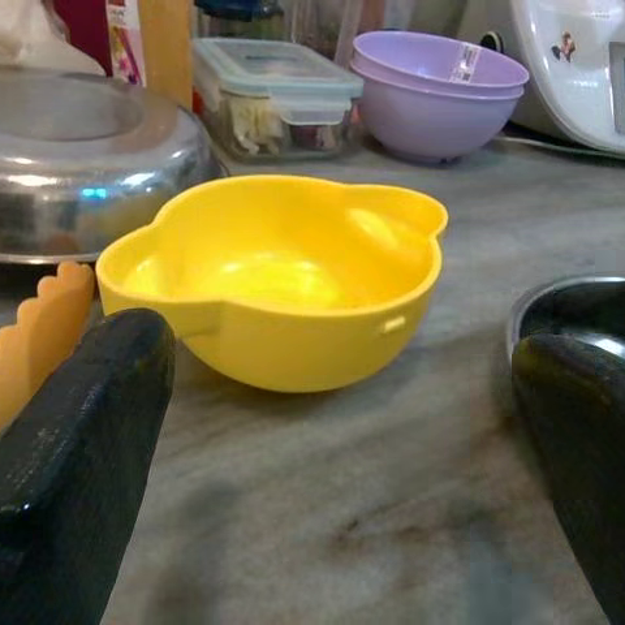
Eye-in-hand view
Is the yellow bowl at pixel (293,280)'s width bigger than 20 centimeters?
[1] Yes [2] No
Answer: [2] No
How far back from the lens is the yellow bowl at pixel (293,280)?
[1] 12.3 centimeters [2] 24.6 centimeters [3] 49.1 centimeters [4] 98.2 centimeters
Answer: [2] 24.6 centimeters
